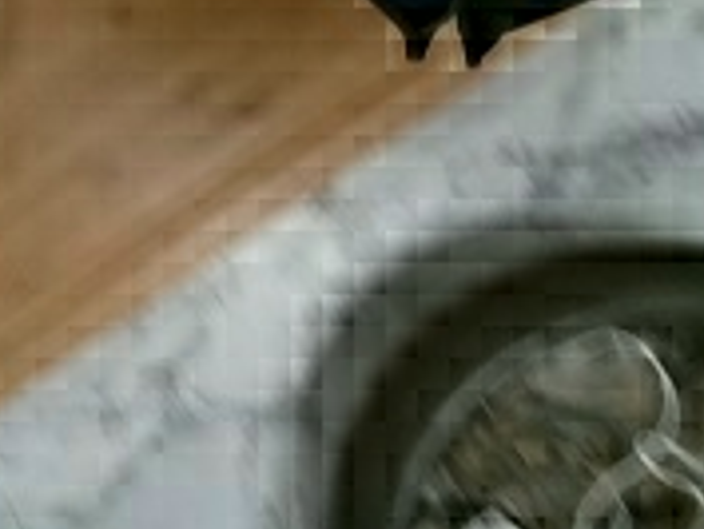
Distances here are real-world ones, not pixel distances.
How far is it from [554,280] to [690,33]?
170 mm

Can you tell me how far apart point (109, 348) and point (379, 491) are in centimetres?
15.8

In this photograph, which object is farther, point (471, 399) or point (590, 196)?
point (590, 196)

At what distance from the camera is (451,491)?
293 millimetres

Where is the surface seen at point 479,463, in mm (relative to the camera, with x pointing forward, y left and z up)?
(295, -30, -47)

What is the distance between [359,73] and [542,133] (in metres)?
0.069

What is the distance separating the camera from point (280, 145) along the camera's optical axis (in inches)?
16.03

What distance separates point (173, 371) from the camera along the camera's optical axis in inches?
16.63

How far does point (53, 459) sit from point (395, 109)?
169 mm

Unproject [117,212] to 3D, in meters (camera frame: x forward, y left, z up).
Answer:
(0.401, 0.078, 0.017)

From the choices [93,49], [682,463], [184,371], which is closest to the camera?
[682,463]

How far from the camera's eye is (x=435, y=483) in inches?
11.53

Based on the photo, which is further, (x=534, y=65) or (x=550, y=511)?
(x=534, y=65)

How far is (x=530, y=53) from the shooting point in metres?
0.429

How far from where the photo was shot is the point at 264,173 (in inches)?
16.04

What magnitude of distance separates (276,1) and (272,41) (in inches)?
0.51

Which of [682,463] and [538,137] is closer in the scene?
[682,463]

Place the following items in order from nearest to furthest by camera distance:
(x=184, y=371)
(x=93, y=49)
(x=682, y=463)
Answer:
(x=682, y=463) → (x=93, y=49) → (x=184, y=371)

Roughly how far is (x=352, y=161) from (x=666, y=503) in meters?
0.170

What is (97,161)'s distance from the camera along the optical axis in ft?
1.309

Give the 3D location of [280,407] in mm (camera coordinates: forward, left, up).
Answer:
(427, 25, -50)

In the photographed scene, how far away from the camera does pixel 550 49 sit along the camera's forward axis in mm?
429

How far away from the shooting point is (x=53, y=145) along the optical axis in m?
0.397
